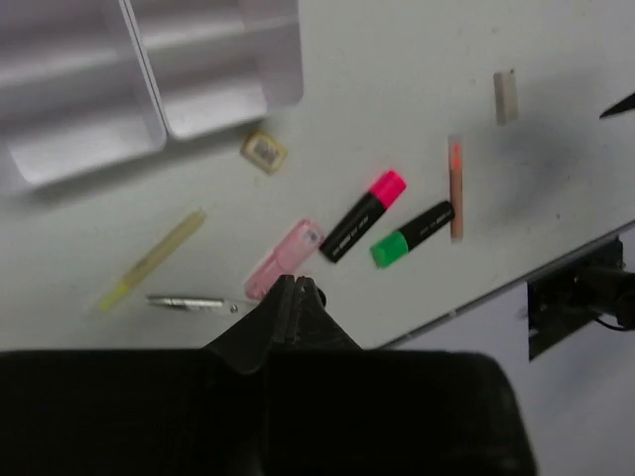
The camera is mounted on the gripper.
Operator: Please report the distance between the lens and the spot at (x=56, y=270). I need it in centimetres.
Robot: 27.9 centimetres
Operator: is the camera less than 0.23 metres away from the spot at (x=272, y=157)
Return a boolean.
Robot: false
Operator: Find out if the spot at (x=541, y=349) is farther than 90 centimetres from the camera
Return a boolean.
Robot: false
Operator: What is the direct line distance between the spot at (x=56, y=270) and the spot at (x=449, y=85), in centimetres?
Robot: 39.6 centimetres
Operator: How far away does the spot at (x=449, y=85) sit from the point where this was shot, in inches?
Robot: 15.8 inches
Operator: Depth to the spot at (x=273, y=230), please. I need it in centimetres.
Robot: 34.5 centimetres
